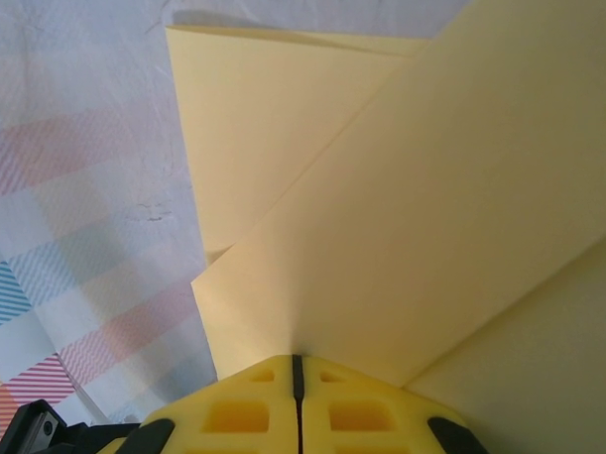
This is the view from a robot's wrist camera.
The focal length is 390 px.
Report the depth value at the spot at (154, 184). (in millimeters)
106 millimeters.
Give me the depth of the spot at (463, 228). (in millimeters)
51 millimeters.
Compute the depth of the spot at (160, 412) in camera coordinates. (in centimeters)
6.5 centimeters.
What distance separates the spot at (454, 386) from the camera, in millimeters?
64 millimeters.
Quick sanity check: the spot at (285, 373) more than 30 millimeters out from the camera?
Yep.
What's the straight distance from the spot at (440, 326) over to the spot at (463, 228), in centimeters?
1.8 centimeters.
